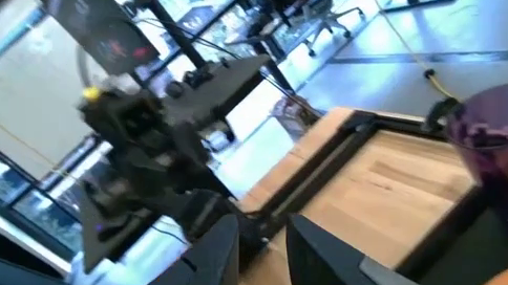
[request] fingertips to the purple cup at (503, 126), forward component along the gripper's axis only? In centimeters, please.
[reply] 23.1
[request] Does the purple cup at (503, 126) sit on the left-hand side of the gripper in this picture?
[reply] No.
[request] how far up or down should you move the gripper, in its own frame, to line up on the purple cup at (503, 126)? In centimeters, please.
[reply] down: 2.1
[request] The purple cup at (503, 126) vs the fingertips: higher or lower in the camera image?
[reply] Higher.
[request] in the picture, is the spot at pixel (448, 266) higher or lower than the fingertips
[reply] Lower.
